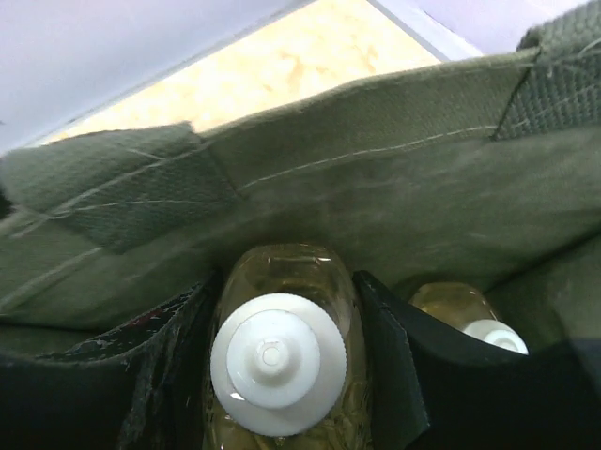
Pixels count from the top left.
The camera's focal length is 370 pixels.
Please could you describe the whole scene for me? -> The view looks into an olive-green fabric bag with stitched straps along its edge. A translucent amber bottle with a white top sits between two black gripper fingers, and a second similar bottle is partly visible to the right. Beyond the bag there is a tan patterned surface with pale areas beside it.
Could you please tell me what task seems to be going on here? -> Moving a bottle into or out of a bag
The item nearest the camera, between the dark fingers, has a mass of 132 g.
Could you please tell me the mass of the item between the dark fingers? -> Its mass is 132 g.
Which is farther from the spot the photo was taken from, the spot at pixel (564, 258) or the amber bottle at (282, 267)? Format: JSON -> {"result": "spot at pixel (564, 258)"}
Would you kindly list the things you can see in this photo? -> Green fabric bag, two amber white-topped bottles, black gripper fingers, tan surface
